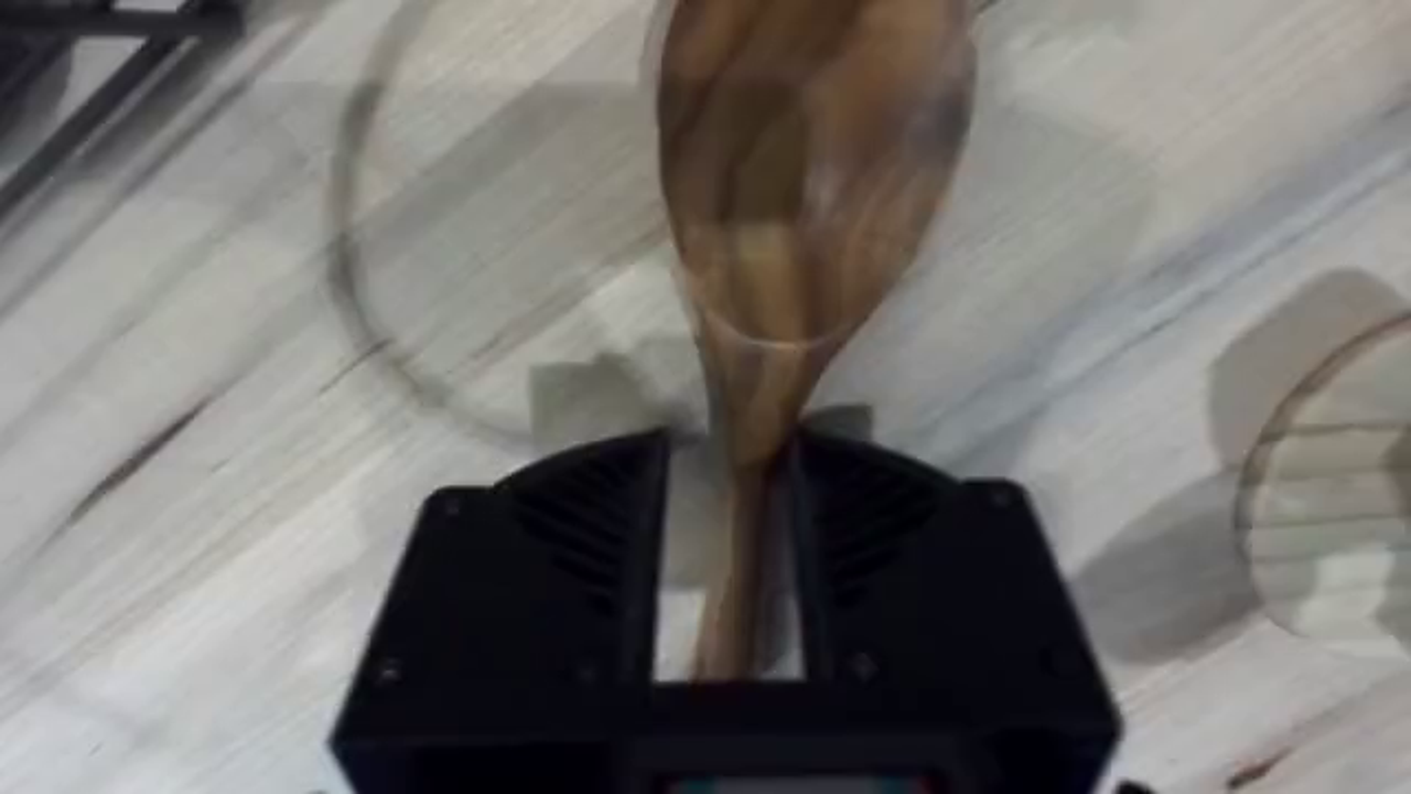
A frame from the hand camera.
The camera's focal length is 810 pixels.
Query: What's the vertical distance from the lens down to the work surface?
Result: The camera is 19.7 cm above the work surface.
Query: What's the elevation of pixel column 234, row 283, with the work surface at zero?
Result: Relative to the work surface, the height of pixel column 234, row 283 is 0.0 cm.
